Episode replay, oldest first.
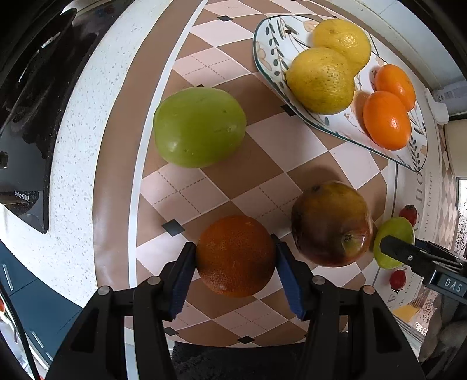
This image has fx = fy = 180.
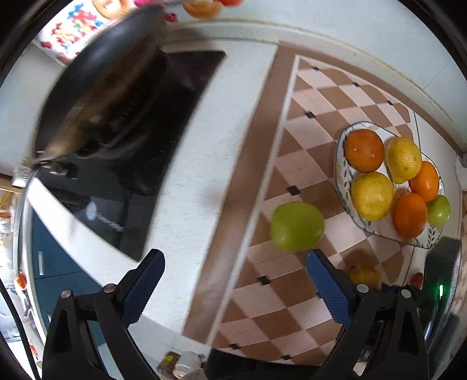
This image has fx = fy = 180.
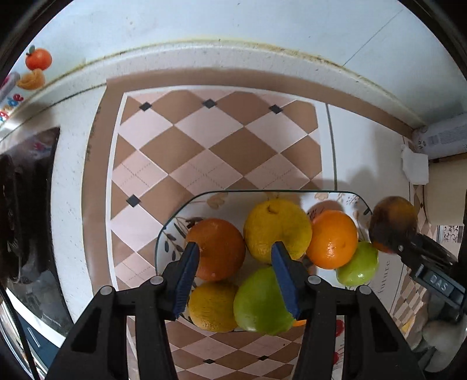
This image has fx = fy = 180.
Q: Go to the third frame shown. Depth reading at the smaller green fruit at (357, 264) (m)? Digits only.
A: 0.161
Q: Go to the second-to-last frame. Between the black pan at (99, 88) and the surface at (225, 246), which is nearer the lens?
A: black pan at (99, 88)
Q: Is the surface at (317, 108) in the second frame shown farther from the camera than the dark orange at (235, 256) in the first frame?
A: yes
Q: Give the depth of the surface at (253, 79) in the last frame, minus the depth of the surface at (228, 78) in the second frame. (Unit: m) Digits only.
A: -0.055
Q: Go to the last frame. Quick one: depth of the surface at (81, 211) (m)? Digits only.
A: 0.175
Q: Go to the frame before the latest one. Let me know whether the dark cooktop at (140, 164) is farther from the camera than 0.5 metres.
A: no
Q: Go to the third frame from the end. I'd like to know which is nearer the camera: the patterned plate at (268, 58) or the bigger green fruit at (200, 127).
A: bigger green fruit
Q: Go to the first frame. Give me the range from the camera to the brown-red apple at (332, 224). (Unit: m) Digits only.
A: 0.099
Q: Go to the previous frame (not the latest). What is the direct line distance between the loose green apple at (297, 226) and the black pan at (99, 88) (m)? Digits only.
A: 0.237
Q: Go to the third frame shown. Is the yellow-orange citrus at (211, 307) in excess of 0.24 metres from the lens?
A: no
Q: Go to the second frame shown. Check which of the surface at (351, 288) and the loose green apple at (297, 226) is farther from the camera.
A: loose green apple at (297, 226)
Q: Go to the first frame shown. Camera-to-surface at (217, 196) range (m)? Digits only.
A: 0.145
